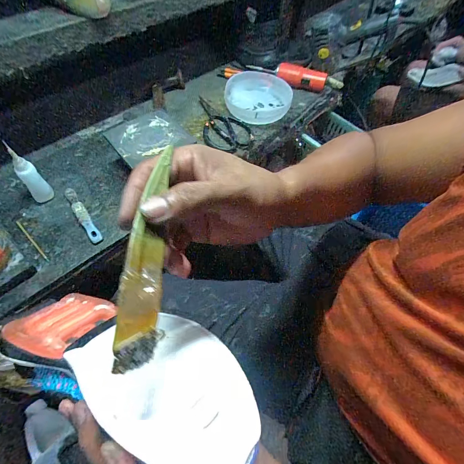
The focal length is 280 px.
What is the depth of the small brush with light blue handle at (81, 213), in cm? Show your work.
Endpoints: (66, 188), (99, 243)
Real size ≈ 10.7 cm
Size in pixels = √((99 - 66)² + (243 - 188)²) = 64 px
Depth = focal length × real size / size in pixels = 280 × 10.7 / 64 = 46.8 cm
